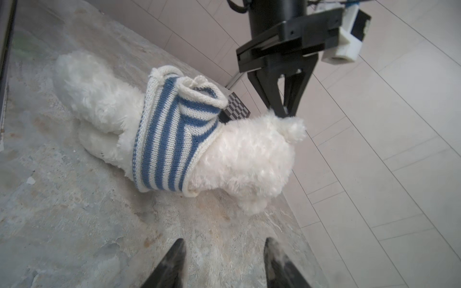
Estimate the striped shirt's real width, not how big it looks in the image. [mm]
The striped shirt: about 75 mm.
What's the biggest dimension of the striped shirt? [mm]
Probably 116 mm.
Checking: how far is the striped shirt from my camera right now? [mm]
About 164 mm.
